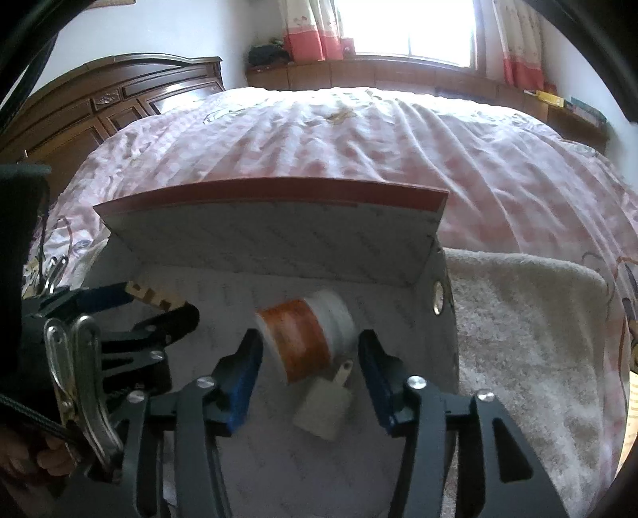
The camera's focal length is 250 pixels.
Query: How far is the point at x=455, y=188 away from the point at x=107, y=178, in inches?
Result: around 27.1 in
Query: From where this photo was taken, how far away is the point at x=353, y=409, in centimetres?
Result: around 12.4 cm
